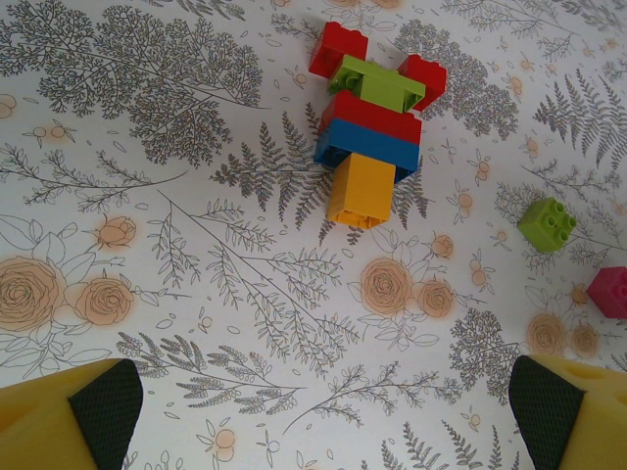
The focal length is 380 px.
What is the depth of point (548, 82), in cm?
35.6
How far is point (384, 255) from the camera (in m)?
0.271
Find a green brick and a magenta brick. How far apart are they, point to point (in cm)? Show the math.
Green brick: pixel (547, 225), depth ≈ 29.3 cm
Magenta brick: pixel (608, 288), depth ≈ 30.9 cm
Gap across the image ≈ 7.9 cm
Depth gap = 30.9 - 29.3 = 1.6 cm
Total distance = √(gap across the image² + depth gap²) = √(7.9² + 1.6²) = 8.1 cm
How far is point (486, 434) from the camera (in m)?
0.271
